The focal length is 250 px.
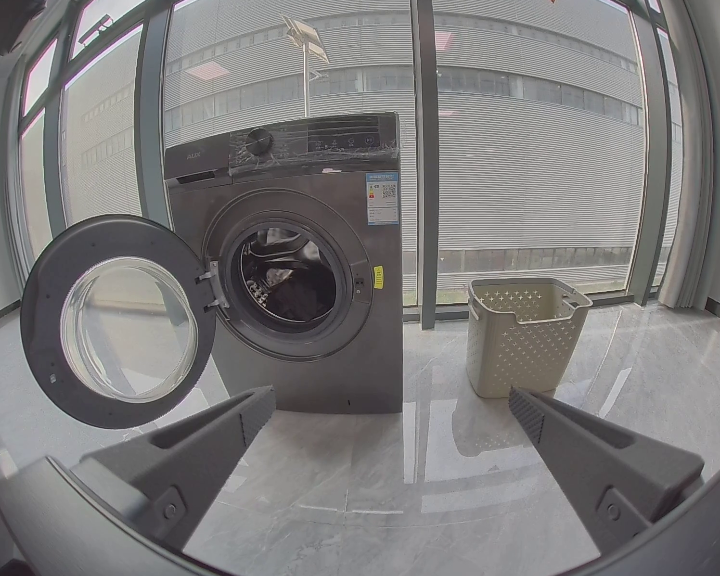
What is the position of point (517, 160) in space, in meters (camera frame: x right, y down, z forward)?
(0.717, -0.576, 0.920)

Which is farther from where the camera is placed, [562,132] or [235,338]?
[562,132]

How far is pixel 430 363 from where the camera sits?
967 millimetres

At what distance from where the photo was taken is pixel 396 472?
57.8cm

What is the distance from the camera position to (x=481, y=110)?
85.1 centimetres

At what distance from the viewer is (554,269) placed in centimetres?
111.8

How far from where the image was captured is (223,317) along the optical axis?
66.1 cm

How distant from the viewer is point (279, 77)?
0.92 m

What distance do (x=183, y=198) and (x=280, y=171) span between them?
0.916 feet

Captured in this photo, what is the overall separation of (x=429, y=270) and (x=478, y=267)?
282 mm

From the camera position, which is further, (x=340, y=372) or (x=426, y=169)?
(x=426, y=169)

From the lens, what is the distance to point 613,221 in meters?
0.97

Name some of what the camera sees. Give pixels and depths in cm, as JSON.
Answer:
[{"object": "drum", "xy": [294, 285], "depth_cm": 76.4}]

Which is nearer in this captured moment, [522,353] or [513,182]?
[522,353]

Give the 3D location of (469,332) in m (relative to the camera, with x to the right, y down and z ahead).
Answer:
(0.371, 0.158, 0.801)

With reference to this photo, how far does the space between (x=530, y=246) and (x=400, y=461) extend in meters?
1.11

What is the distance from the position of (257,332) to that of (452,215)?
91.0cm

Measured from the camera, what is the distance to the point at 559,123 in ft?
2.68
